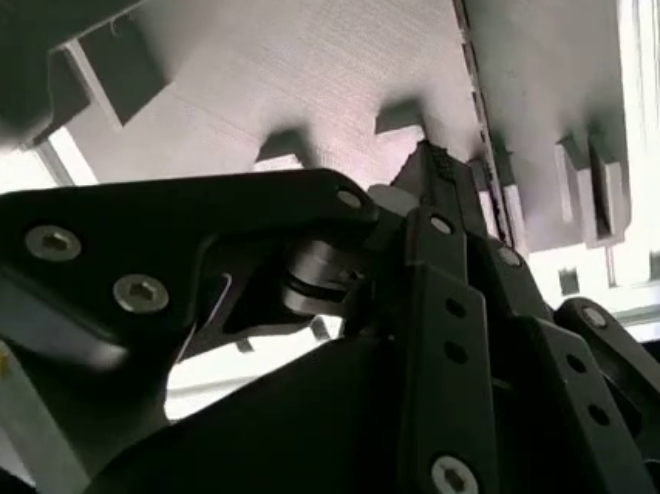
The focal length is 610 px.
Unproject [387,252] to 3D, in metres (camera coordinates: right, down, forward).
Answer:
(0.011, 0.001, 0.116)

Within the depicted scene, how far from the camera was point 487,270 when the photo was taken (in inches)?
4.76

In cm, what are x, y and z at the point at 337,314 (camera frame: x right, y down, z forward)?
(0.2, 1.3, 11.6)

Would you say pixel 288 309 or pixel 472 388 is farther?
pixel 288 309

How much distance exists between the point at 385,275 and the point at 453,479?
0.052 metres

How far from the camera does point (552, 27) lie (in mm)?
200

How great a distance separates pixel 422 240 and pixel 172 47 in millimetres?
146

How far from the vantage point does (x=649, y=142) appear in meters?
0.224

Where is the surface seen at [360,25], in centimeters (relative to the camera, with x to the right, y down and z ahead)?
(1.1, -7.7, 20.8)

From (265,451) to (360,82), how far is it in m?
0.173

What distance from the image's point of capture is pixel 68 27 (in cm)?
10.7

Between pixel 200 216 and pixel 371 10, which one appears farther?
pixel 371 10

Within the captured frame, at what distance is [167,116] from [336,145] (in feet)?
0.211

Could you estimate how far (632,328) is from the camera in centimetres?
27.4

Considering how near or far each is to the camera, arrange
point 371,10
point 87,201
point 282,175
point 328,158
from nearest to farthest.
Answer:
point 87,201 < point 282,175 < point 371,10 < point 328,158

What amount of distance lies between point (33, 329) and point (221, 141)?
0.561 ft

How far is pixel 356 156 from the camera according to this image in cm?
23.6

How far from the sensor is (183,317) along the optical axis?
0.079m

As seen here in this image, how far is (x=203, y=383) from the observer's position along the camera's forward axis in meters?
0.330

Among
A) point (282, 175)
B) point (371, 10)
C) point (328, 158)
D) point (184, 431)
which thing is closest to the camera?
point (184, 431)

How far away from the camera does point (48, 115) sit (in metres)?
0.100

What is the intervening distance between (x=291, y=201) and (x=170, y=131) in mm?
145
